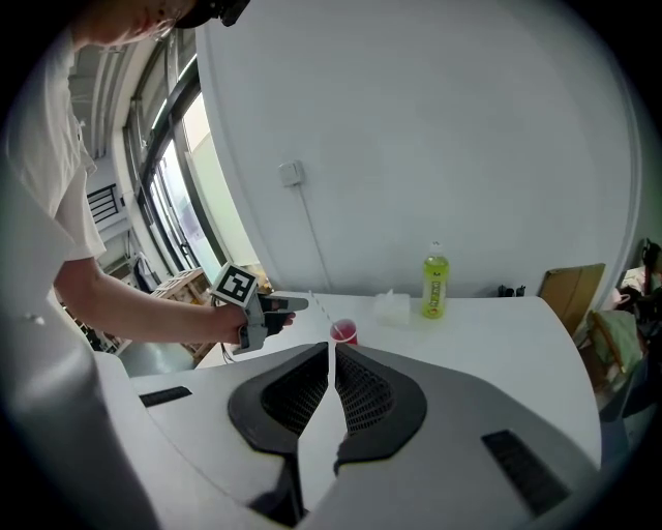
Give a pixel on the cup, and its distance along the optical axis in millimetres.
(343, 331), 385mm
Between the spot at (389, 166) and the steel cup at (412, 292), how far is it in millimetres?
I can't answer that: there isn't a steel cup in the photo.
